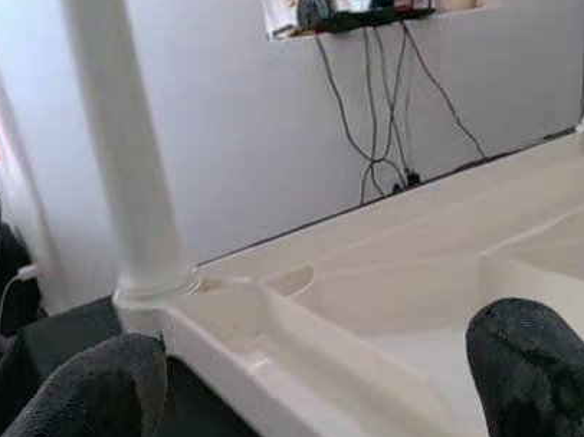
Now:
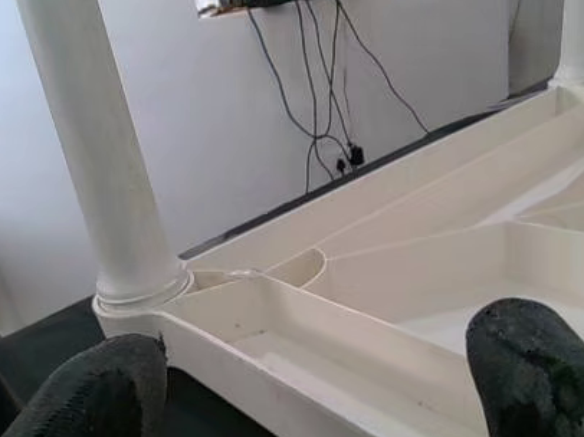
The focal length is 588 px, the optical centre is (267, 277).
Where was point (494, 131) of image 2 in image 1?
[506, 170]
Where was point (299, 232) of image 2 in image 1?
[302, 248]
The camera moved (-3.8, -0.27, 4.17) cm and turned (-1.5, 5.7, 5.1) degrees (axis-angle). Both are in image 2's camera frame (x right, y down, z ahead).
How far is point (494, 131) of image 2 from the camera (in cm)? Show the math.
Match in image 1: (506, 170)
Lens distortion: small
With the camera's turn undone = (506, 170) rotated by (1.5, -5.7, -5.1) degrees = (431, 140)
Parallax in x = 431 - 494 = -63 px
Pixels from centre = 431 - 267 = 164 px
Depth = (focal length × move right - pixels from centre × move ahead) / parallax = (588 × (-3.8) - 164 × 4.17) / (-63) = (-2234.4 - 683.88) / (-63) = -2918.28 / (-63) = 46.3 cm
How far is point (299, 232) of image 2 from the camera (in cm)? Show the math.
Match in image 1: (302, 248)
Lens distortion: small
With the camera's turn undone = (302, 248) rotated by (1.5, -5.7, -5.1) degrees = (240, 232)
Parallax in x = 240 - 299 = -59 px
Pixels from centre = 240 - 267 = -27 px
Depth = (focal length × move right - pixels from centre × move ahead) / parallax = (588 × (-3.8) - (-27) × 4.17) / (-59) = (-2234.4 - (-112.59)) / (-59) = -2121.81 / (-59) = 36.0 cm
